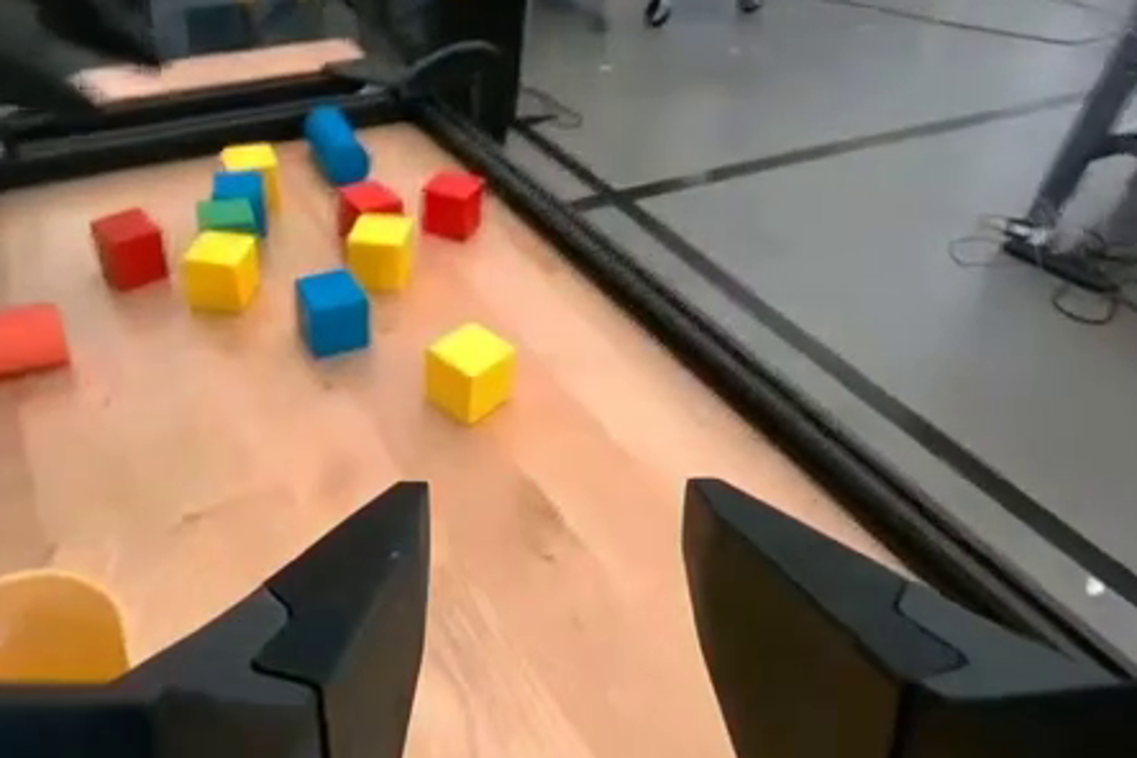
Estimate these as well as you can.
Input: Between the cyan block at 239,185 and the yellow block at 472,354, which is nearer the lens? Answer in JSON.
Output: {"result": "yellow block"}
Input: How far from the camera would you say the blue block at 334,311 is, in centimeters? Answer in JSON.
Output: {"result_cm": 39.9}
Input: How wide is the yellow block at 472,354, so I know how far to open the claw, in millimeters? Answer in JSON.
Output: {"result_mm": 43}
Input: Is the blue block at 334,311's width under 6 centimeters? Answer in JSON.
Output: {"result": true}
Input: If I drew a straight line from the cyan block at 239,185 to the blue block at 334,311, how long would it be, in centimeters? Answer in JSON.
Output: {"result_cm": 13.3}
